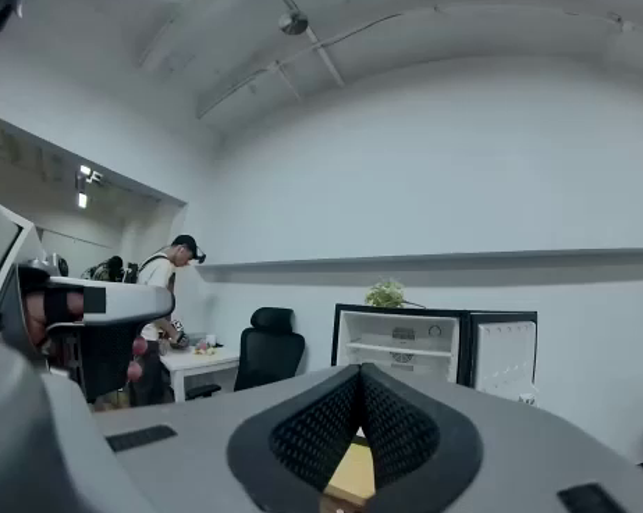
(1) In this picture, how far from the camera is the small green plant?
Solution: 0.7m
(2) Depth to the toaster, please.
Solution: Toaster not visible
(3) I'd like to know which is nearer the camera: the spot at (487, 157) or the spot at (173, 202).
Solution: The spot at (487, 157)
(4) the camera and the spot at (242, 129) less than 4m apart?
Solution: Yes
